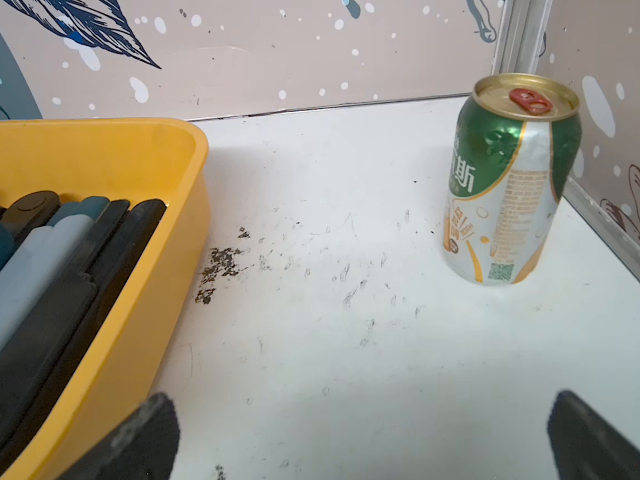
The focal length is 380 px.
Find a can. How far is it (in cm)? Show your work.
Location: (520, 124)
Endpoints: (452, 161), (561, 195)
Span in pixels = √((561 − 452)² + (195 − 161)²) = 114 px
Actual span ≈ 6.0 cm
Depth = focal length × actual span ÷ span in pixels = 380 × 6.0 ÷ 114 = 20.0 cm
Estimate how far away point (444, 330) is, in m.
0.228
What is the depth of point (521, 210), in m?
0.205
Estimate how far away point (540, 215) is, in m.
0.209
